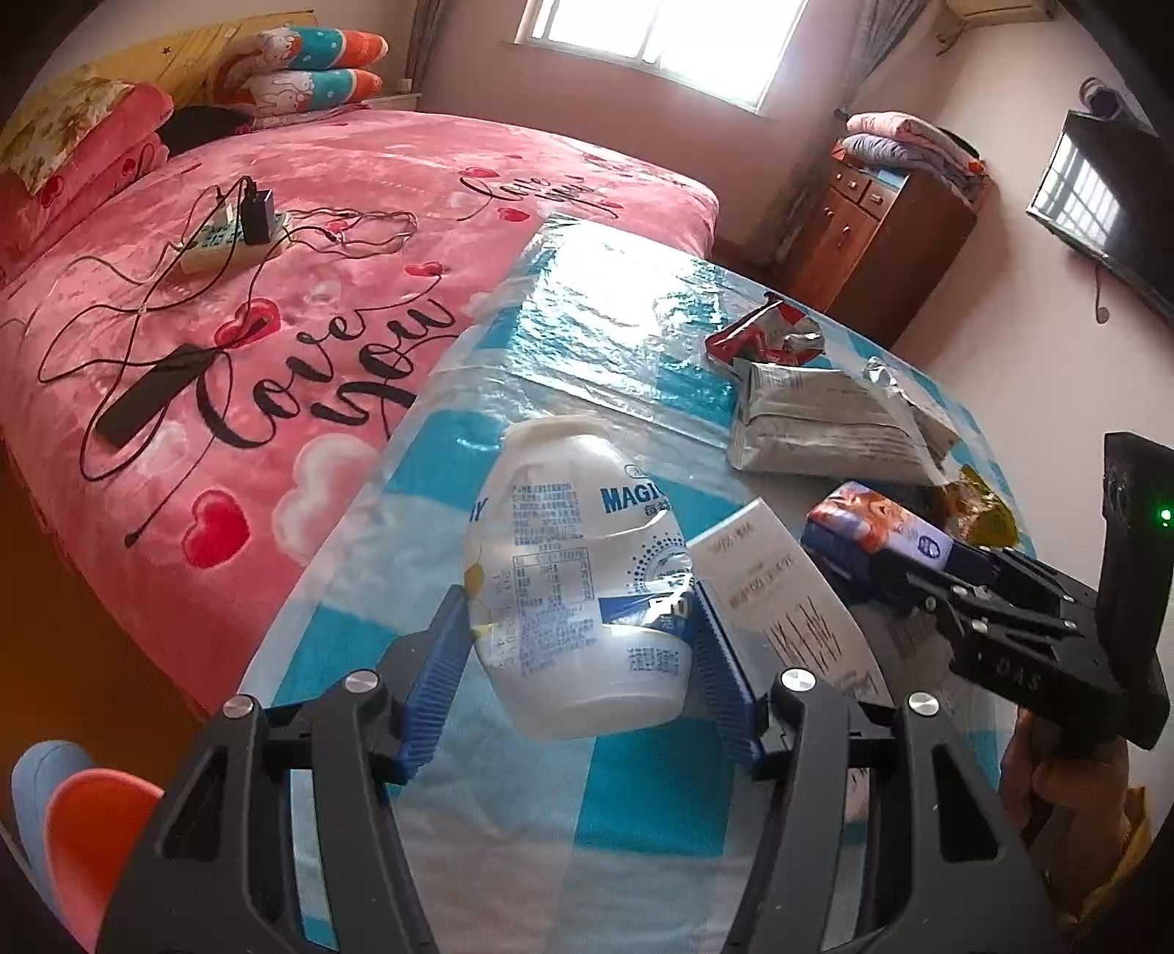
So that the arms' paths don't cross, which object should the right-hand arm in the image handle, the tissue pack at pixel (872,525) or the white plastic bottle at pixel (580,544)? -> the tissue pack
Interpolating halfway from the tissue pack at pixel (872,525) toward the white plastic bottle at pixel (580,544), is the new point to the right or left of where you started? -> left
